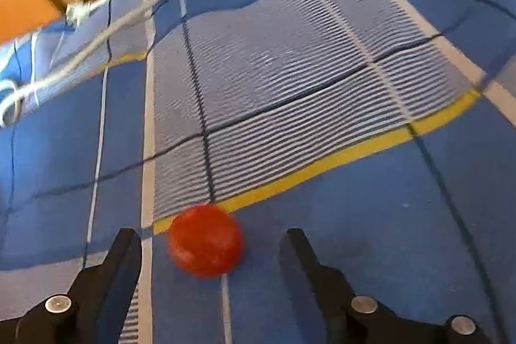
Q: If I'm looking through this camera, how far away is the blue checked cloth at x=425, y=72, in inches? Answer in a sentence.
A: Along the camera's viewing axis, the blue checked cloth at x=425, y=72 is 5.6 inches out.
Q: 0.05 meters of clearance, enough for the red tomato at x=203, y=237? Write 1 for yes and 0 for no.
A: 1
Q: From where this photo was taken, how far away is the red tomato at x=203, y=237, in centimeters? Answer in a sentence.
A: The camera sees the red tomato at x=203, y=237 at a depth of 12.7 centimeters.
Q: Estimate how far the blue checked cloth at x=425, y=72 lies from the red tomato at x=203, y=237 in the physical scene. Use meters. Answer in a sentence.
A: The segment joining the red tomato at x=203, y=237 and the blue checked cloth at x=425, y=72 has a length of 0.126 meters.
